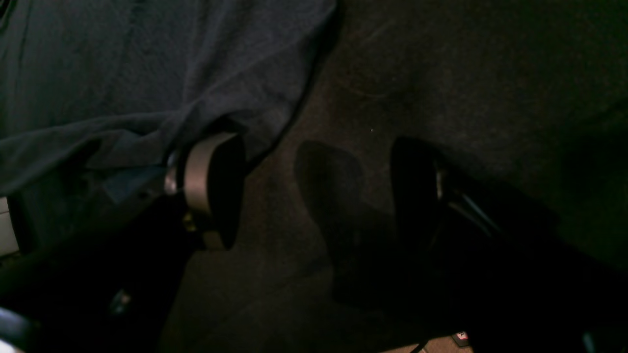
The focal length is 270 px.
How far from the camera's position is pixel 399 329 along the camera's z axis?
0.127 m

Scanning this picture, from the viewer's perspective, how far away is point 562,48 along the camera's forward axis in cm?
7.8

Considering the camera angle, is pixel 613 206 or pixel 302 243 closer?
pixel 613 206

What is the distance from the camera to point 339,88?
11.6 centimetres

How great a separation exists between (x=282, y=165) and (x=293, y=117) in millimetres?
28

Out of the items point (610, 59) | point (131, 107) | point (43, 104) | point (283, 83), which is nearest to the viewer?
point (610, 59)

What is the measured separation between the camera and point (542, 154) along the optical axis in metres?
0.086

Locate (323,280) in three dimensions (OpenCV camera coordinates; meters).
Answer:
(0.005, 0.055, 0.144)

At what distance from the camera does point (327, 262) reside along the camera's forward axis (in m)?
0.140

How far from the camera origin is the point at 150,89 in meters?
0.179

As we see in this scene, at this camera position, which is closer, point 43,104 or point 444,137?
point 444,137

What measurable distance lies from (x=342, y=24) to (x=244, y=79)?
47 mm

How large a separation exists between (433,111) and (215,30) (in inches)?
3.96

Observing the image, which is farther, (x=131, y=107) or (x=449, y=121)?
(x=131, y=107)

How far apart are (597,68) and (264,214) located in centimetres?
14.6

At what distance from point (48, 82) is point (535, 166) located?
410 mm

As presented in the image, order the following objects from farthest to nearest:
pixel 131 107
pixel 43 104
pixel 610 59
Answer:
pixel 43 104 > pixel 131 107 > pixel 610 59

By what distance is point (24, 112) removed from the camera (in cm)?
33.5

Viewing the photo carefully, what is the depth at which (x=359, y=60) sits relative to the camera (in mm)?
109

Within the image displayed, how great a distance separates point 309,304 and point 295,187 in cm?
6.9

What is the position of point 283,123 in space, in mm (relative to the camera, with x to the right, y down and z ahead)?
(-14, -24, 120)

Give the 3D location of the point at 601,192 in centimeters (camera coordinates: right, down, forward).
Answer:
(8.8, 0.5, 8.1)

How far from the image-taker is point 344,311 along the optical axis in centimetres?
14.2
